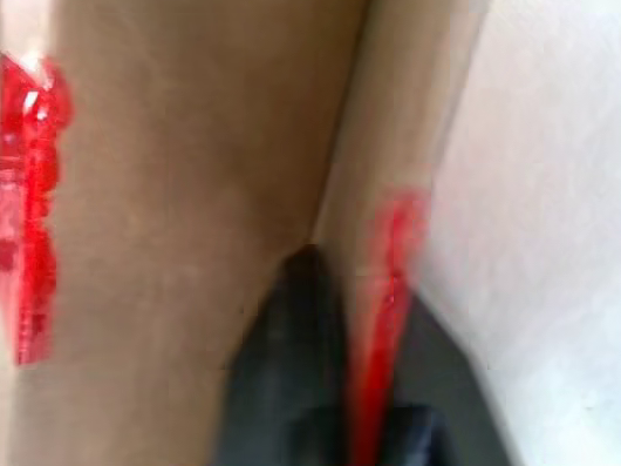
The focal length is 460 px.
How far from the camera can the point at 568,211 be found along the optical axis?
8.8 centimetres

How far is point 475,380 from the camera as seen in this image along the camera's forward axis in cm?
6.4

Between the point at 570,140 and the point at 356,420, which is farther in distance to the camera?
the point at 570,140

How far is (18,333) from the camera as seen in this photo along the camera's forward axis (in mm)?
67

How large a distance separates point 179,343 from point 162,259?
0.02 meters

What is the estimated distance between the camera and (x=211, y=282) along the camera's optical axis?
0.09 metres

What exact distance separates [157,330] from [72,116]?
40 mm

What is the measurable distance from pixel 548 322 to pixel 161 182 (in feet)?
0.26

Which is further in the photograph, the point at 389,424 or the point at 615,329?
the point at 615,329

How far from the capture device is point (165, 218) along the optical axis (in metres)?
0.08

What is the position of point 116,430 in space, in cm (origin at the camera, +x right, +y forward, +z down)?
(-3.5, 8.4, 3.5)

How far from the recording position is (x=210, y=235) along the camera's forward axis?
0.09 metres

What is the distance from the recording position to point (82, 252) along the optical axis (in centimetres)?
6.9

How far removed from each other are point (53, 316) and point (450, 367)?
0.06 meters

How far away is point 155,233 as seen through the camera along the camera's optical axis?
7.6 cm

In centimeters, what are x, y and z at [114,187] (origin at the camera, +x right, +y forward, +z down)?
(-2.9, 6.8, -0.7)

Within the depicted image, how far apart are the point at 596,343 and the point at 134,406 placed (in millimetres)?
88

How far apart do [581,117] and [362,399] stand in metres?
0.07

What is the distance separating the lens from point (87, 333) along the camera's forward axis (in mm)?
75

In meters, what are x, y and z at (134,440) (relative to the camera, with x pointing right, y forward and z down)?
(-0.033, 0.087, 0.039)
